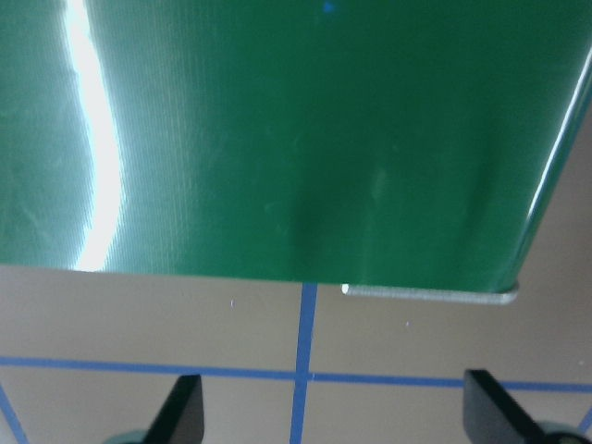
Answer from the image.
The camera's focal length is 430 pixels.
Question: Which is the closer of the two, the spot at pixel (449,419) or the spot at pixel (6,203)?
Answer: the spot at pixel (6,203)

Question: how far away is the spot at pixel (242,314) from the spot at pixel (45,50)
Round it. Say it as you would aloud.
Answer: twenty centimetres

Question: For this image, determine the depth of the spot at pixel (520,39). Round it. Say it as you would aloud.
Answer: fourteen centimetres

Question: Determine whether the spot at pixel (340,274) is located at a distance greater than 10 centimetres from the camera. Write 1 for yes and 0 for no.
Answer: 1

